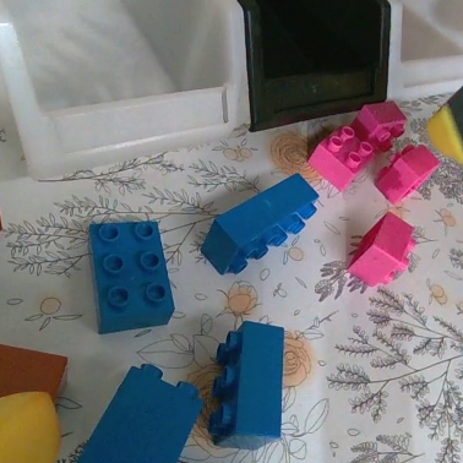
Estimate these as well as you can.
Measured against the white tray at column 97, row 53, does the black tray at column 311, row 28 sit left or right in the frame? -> right
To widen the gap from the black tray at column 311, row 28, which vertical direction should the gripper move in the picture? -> down
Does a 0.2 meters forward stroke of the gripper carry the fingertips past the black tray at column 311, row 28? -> no
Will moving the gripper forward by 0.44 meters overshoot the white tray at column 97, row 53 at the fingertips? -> yes
